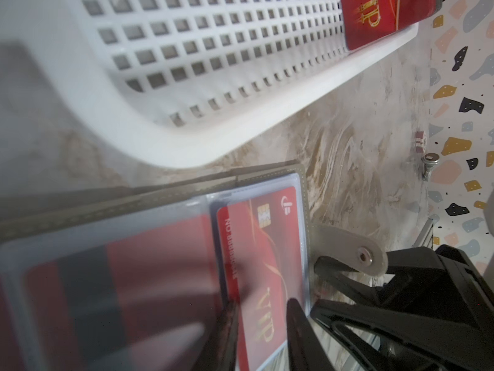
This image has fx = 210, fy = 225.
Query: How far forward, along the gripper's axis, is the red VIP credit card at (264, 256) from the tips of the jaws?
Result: approximately 26 millimeters
